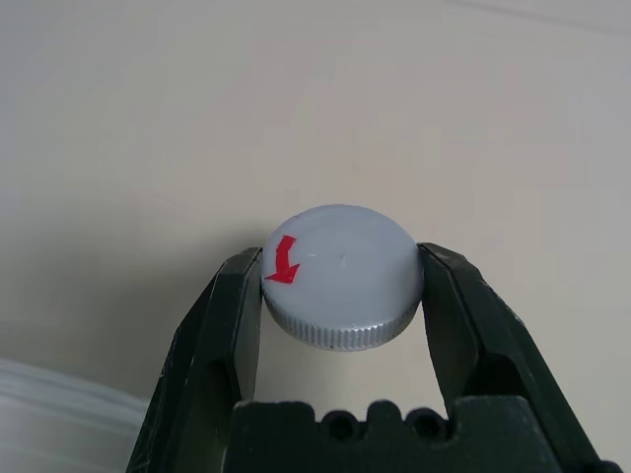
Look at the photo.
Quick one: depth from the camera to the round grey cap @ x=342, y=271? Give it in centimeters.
11.3 centimeters
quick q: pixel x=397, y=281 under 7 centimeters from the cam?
no
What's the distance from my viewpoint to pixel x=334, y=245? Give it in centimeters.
11.8 centimeters
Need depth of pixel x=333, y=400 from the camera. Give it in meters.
0.159 meters
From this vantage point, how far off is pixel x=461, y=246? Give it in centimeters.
19.4 centimeters
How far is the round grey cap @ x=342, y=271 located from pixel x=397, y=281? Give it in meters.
0.016 meters
